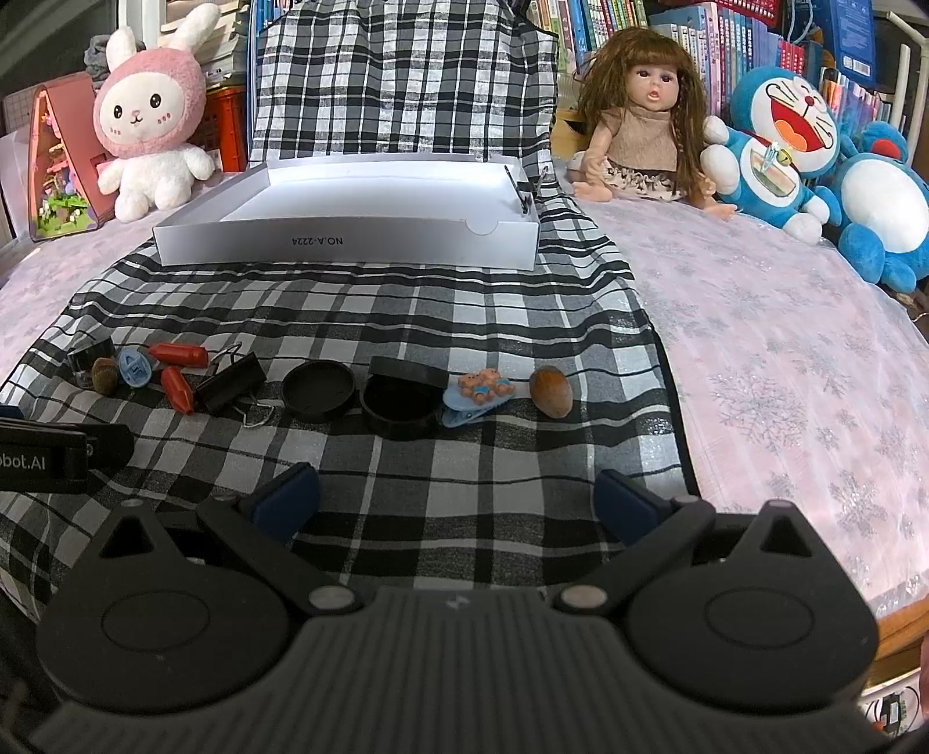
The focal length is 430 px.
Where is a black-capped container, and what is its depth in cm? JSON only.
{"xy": [401, 396], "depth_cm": 17.6}
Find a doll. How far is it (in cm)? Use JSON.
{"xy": [643, 103], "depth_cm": 40.4}
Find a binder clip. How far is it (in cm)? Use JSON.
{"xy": [227, 385], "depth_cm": 17.8}
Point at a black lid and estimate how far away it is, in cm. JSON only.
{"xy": [317, 391], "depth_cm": 18.7}
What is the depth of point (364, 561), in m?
0.130
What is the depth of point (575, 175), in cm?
47.2
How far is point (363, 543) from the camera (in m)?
0.135
